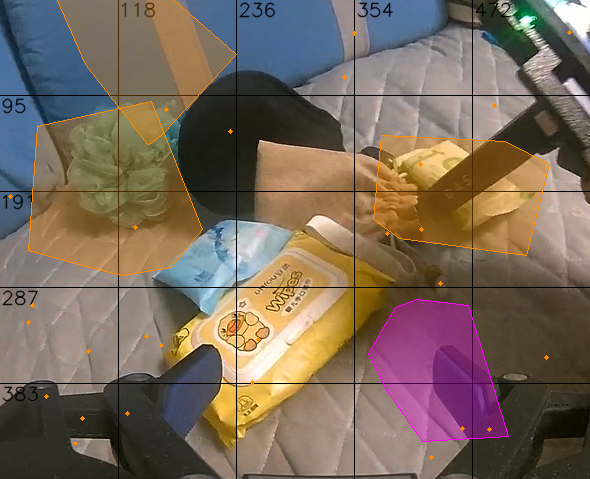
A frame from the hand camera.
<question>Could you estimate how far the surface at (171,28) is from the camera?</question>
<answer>~0.466 meters</answer>
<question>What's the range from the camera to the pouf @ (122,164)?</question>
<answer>~0.395 meters</answer>
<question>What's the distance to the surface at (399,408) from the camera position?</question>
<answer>~0.236 meters</answer>
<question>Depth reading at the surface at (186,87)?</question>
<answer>~0.500 meters</answer>
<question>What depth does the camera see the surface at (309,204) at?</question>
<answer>~0.336 meters</answer>
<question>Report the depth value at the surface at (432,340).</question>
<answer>~0.262 meters</answer>
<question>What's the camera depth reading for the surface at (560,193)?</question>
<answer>~0.319 meters</answer>
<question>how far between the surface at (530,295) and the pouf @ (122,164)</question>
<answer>~0.361 meters</answer>
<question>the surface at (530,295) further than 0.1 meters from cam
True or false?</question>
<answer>true</answer>
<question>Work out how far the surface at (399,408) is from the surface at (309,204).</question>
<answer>~0.165 meters</answer>
